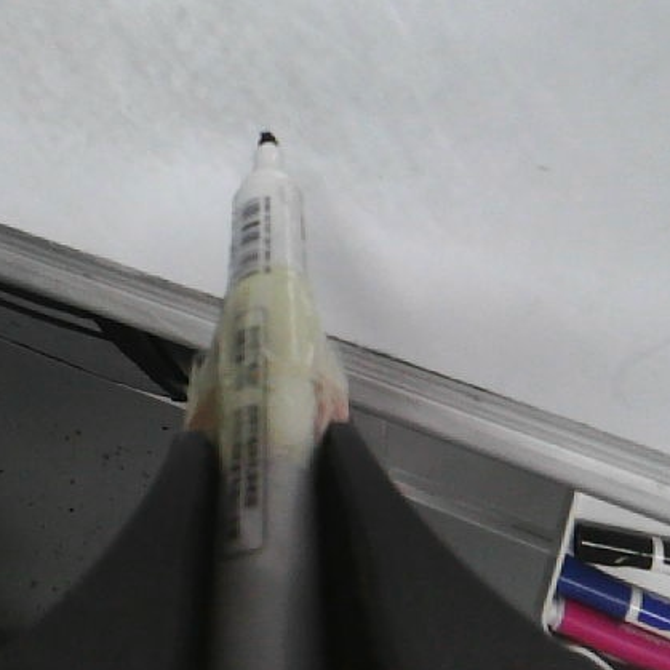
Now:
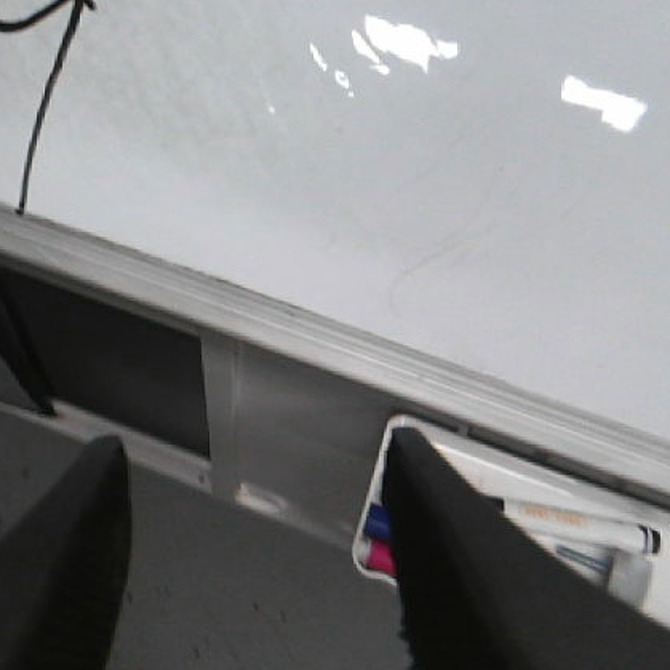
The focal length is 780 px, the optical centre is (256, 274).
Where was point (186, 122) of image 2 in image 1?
[326, 164]
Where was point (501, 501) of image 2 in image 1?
out of view
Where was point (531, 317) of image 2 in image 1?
out of view
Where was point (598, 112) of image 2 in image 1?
out of view
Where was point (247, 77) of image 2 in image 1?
[408, 104]
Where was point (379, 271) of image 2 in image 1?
[603, 351]
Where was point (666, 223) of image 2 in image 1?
out of view
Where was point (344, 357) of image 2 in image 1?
[552, 455]
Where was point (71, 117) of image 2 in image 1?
[180, 162]
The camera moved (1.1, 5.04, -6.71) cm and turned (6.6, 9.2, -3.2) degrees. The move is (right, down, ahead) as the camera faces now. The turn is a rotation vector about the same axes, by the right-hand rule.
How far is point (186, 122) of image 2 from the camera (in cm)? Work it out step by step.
Same point in image 1: (326, 164)
Lens distortion: small
Without the rotation = (326, 164) rotated by (-6.6, -9.2, 3.2) degrees = (204, 255)
Disparity in y = 255 - 122 = 133 px
Pixels from centre = 255 - 274 = -19 px
Depth = (focal length · move down - pixels from centre · move ahead) / disparity = (780 · 5.04 - (-19) · (-6.71)) / 133 = (3931.2 - 127.49) / 133 = 3803.71 / 133 = 28.6 cm
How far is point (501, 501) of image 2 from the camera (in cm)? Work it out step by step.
Same point in image 1: out of view, so can't triangulate
Estimated depth ≈ 41.9 cm
